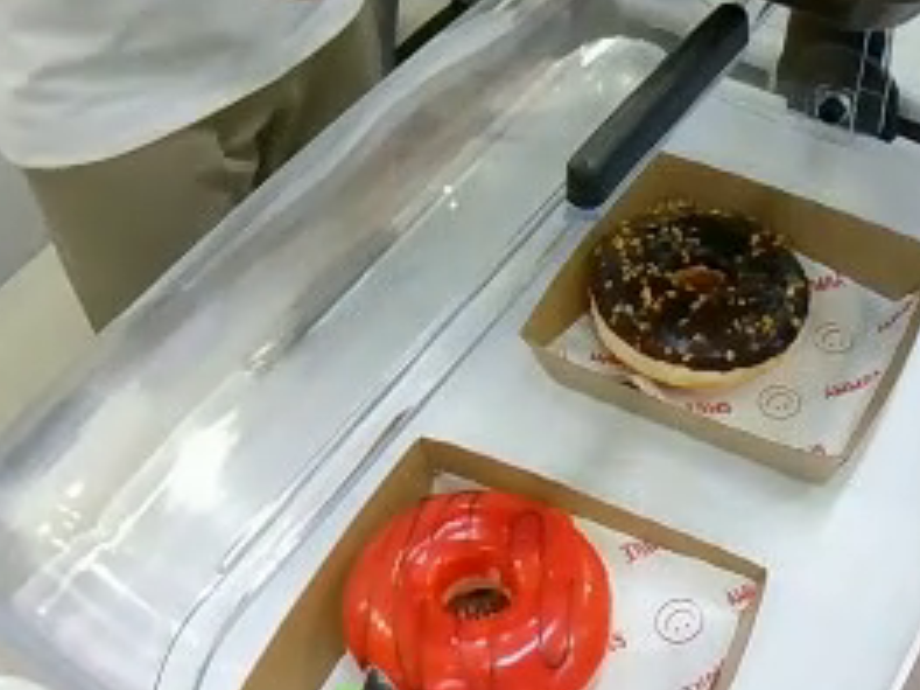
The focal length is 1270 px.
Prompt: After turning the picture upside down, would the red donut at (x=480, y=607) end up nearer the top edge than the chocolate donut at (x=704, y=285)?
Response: Yes

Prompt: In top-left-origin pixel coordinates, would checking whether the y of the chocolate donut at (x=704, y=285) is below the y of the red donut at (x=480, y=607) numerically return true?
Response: Yes

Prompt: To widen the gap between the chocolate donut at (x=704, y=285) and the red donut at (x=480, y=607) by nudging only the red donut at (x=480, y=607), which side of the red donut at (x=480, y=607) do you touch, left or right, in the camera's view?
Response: Right

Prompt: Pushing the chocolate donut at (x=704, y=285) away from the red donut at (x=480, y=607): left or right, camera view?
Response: Right

